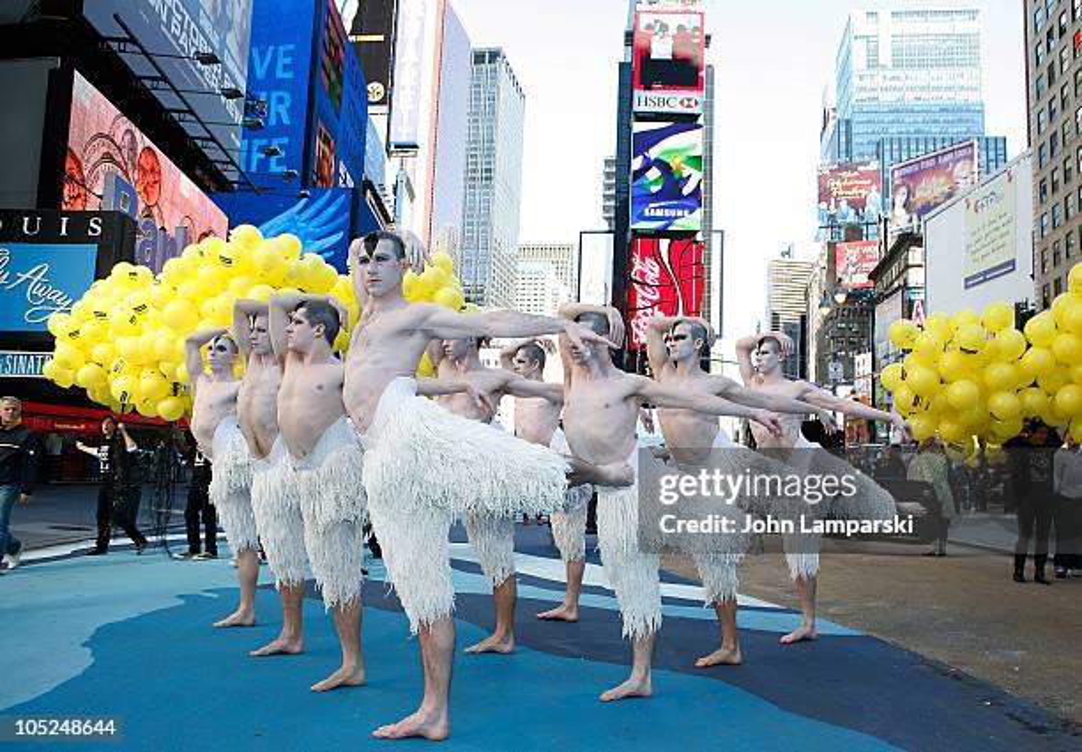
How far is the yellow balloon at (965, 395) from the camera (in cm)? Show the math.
Edge pixels: (946, 395), (981, 395)
Physical span ≈ 31.2 cm
Apparent span = 981 - 946 = 35 px
Focal length ≈ 820 px
Distance = focal length × physical span / apparent span = 820 × 31.2 / 35 = 731.0 cm
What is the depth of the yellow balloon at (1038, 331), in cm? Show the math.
Edge pixels: (1042, 311), (1042, 348)
Physical span ≈ 32.5 cm
Apparent span = 348 - 311 = 37 px
Distance = focal length × physical span / apparent span = 820 × 32.5 / 37 = 720.3 cm
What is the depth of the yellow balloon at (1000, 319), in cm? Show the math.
Edge pixels: (981, 316), (1014, 316)
Physical span ≈ 31.4 cm
Apparent span = 1014 - 981 = 33 px
Distance = focal length × physical span / apparent span = 820 × 31.4 / 33 = 780.2 cm
